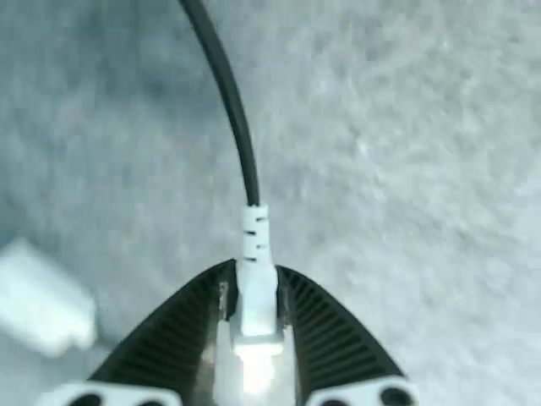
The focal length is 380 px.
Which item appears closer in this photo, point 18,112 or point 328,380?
point 328,380

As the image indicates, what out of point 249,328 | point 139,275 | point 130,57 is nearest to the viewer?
point 249,328

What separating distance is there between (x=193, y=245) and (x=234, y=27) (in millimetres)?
98

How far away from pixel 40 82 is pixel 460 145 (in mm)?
178

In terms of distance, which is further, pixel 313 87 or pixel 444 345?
pixel 444 345

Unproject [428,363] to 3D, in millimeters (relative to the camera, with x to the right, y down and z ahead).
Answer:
(82, 89, 214)

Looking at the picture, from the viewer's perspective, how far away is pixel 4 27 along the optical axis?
146mm

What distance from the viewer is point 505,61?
0.155m

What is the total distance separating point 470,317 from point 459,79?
0.123 m

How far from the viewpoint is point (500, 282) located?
0.639 feet

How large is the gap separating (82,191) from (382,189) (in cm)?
13.6

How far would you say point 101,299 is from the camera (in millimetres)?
194

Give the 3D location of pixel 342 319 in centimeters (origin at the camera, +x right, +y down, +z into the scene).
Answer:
(1.6, 3.0, 9.9)

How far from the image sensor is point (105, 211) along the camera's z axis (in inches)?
6.94

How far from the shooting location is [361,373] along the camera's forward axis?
0.083m

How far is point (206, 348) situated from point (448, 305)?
15.1 centimetres

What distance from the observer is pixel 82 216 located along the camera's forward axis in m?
0.177

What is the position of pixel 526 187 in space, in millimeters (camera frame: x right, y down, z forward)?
(113, -7, 176)

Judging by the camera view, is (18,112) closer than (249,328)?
No

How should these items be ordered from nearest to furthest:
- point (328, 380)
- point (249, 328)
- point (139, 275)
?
1. point (328, 380)
2. point (249, 328)
3. point (139, 275)

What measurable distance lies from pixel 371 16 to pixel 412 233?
0.322ft

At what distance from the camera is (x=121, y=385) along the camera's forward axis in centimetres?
7.6

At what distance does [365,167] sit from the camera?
0.559 ft
